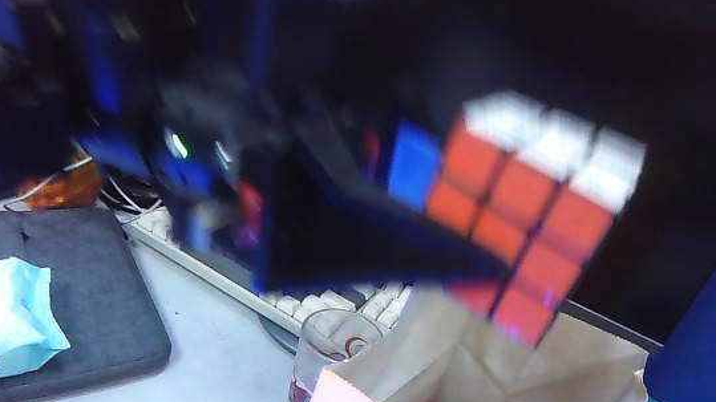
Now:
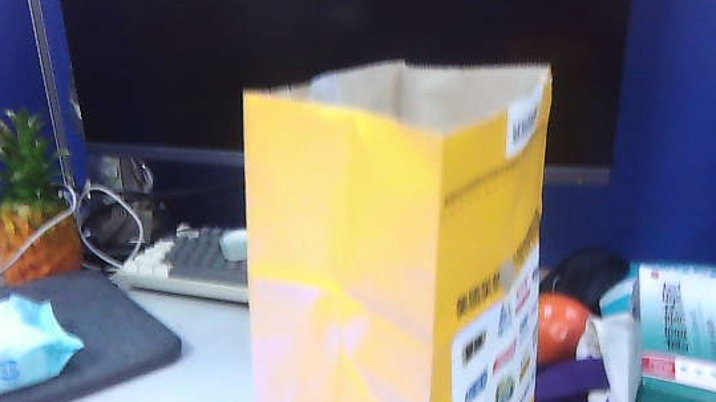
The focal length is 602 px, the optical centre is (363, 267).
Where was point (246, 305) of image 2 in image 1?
[250, 306]
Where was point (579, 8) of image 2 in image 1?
[703, 182]
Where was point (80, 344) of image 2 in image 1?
[66, 343]
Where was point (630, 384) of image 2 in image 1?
out of view
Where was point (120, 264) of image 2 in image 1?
[137, 211]
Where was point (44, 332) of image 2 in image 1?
[33, 324]
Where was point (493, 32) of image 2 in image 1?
hidden
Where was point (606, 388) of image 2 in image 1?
out of view
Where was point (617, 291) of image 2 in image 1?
out of view
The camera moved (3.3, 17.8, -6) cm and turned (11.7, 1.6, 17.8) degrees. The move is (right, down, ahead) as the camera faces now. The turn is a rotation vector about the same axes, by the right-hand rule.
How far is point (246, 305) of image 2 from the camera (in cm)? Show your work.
In image 1: (250, 306)
Lens distortion: small
Corrected for the turn = (250, 306) rotated by (-11.7, -1.6, -17.8) degrees = (265, 469)
Disparity in y = 469 - 305 = 164 px
Pixels from centre = 469 - 267 = 202 px
Depth = (focal length * move down - pixels from centre * move ahead) / disparity = (602 * 17.8 - 202 * (-6)) / 164 = (10715.6 - (-1212)) / 164 = 11927.6 / 164 = 72.7 cm
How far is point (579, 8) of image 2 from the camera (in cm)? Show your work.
In image 1: (703, 182)
Lens distortion: small
Corrected for the turn = (703, 182) rotated by (-11.7, -1.6, -17.8) degrees = (652, 210)
Disparity in y = 210 - 8 = 202 px
Pixels from centre = 210 - 267 = -57 px
Depth = (focal length * move down - pixels from centre * move ahead) / disparity = (602 * 17.8 - (-57) * (-6)) / 202 = (10715.6 - 342) / 202 = 10373.6 / 202 = 51.4 cm
